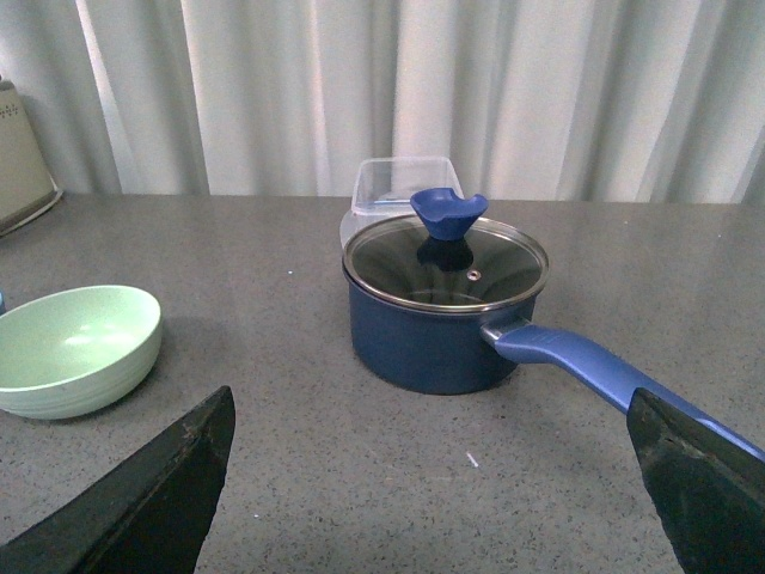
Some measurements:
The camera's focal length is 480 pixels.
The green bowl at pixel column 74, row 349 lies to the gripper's left.
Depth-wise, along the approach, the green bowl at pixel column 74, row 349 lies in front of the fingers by two hundred forty-nine millimetres.
